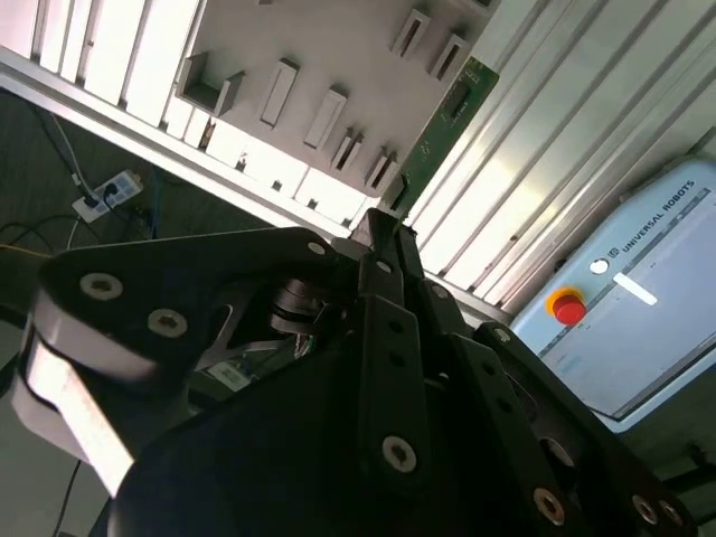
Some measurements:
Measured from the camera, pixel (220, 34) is 36.6 centimeters away.
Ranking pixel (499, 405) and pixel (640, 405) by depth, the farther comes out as pixel (640, 405).
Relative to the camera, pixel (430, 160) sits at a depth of 16.4 centimeters.
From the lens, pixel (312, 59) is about 37.2 centimeters away.
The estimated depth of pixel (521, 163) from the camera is 41.7 centimeters.
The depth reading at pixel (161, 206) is 139.0 centimeters.
